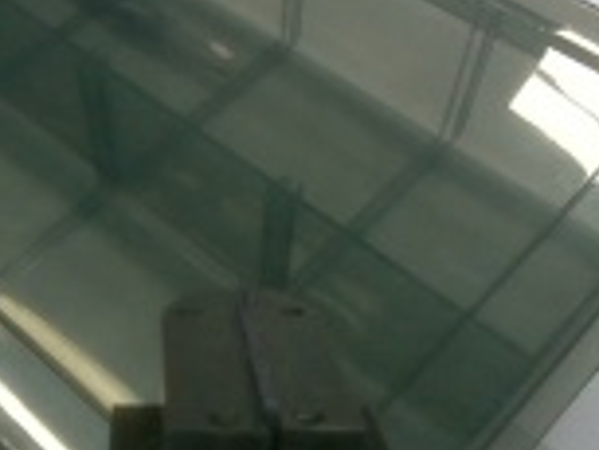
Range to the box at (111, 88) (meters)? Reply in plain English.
Seen from the camera, the box at (111, 88) lies at a depth of 0.170 m.
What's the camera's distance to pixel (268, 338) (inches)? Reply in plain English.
Pixel (268, 338) lies at roughly 3.7 in from the camera.
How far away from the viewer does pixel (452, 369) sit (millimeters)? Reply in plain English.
Seen from the camera, pixel (452, 369) lies at a depth of 174 mm.
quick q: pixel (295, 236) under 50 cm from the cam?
yes
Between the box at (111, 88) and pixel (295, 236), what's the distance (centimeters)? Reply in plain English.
Going straight from the box at (111, 88) to pixel (295, 236) covers 5.2 cm.
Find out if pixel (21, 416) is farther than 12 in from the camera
no
